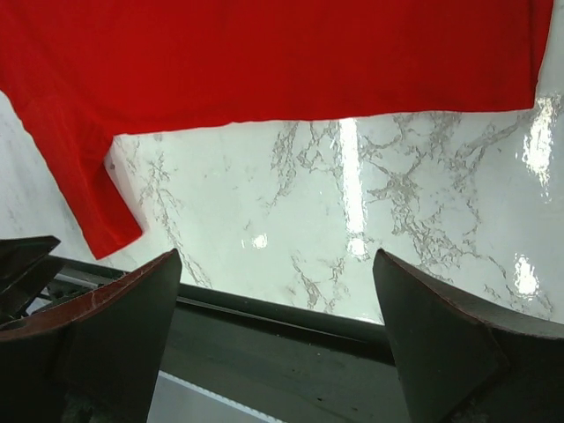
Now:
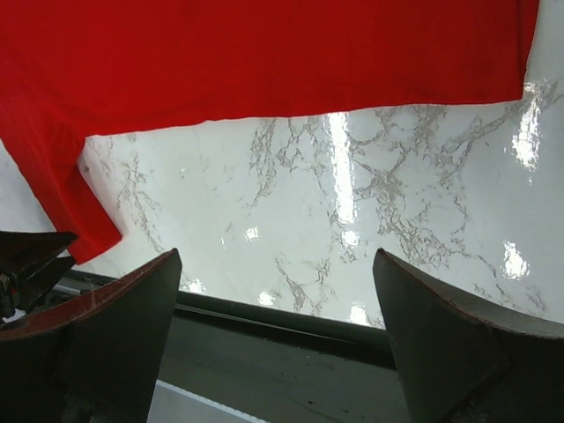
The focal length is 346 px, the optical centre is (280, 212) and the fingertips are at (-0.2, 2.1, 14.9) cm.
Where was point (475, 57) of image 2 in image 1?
[489, 68]
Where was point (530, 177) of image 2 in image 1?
[540, 182]
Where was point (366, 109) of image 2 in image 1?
[384, 115]
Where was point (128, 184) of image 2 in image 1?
[152, 182]
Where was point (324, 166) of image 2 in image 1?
[343, 167]
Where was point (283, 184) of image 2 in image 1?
[302, 184]
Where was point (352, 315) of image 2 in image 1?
[365, 313]
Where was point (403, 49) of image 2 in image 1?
[421, 59]
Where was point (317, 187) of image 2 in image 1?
[335, 188]
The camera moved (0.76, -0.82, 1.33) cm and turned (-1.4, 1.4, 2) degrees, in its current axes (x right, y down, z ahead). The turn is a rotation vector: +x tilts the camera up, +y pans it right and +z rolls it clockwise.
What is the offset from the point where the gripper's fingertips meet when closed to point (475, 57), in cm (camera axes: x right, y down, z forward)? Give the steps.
Match in image 1: (489, 68)
Lens distortion: small
Corrected for the turn = (489, 68) rotated by (1.4, -1.4, -2) degrees = (475, 53)
Disparity in y = 53 - 57 = -4 px, too small to triangulate
Estimated depth ≈ 17.5 cm
Right of the camera = (x - centre x) · depth / focal length = (475 - 280) · 17.5 / 346 = 9.9 cm
Down from the camera = (y - centre y) · depth / focal length = (57 - 212) · 17.5 / 346 = -7.8 cm
Offset = (right, down, depth) - fingertips = (9.9, -7.8, 17.5) - (-0.2, 2.1, 14.9) = (10.1, -9.9, 2.6) cm
Between the fingers? no
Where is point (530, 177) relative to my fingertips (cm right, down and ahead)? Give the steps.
Match in image 1: (540, 182)
Lens distortion: small
Corrected for the turn = (540, 182) rotated by (1.4, -1.4, -2) degrees = (526, 165)
Disparity in y = 165 - 177 = -12 px
Pixels from centre = 165 - 212 = -47 px
Depth = (focal length · move down - pixels from centre · move ahead) / disparity = (346 · (-0.82) - (-47) · 1.33) / (-12) = (-283.72 - (-62.51)) / (-12) = -221.21 / (-12) = 18.4 cm
Right of the camera ≈ 13.5 cm
Down from the camera ≈ -1.9 cm
Offset = (right, down, depth) - fingertips = (13.5, -1.9, 18.4) - (-0.2, 2.1, 14.9) = (13.7, -4.0, 3.5) cm
Between the fingers? no
